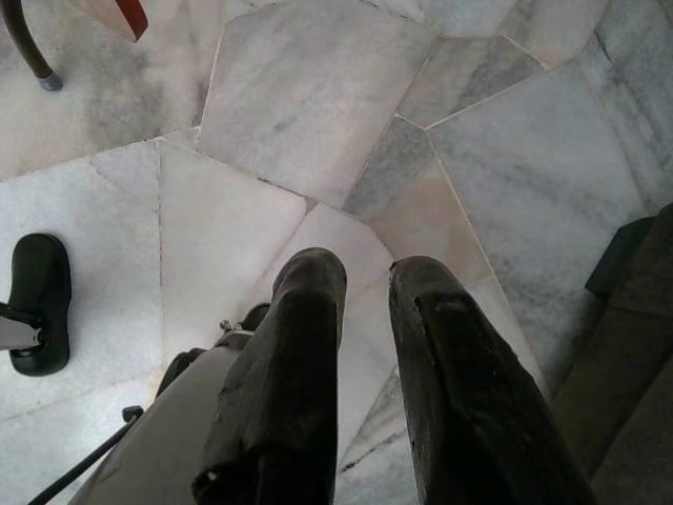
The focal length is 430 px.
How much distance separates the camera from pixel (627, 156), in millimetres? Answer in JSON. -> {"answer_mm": 678}
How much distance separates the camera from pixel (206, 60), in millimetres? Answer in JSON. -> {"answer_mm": 611}
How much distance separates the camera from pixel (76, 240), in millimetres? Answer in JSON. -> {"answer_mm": 610}
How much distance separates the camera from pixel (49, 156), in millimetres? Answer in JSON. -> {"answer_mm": 585}
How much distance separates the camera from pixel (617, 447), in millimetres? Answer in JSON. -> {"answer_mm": 433}
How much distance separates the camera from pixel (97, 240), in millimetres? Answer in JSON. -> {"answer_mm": 611}
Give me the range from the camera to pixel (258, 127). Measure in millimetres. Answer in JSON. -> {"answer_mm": 619}
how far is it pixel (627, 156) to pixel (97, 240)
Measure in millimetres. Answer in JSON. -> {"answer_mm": 838}
